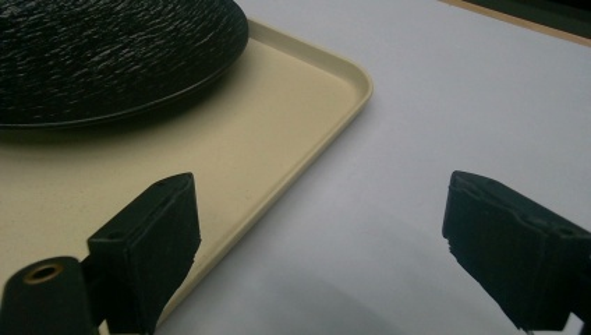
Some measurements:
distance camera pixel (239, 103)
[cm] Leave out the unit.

19.5

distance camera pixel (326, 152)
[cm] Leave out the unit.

17.8

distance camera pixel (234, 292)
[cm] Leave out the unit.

12.1

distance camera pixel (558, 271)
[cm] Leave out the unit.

6.1

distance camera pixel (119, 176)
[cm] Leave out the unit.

14.9

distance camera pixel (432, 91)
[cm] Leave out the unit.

23.6

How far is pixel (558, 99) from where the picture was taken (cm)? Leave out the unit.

25.2

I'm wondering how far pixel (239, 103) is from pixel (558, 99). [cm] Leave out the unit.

26.3

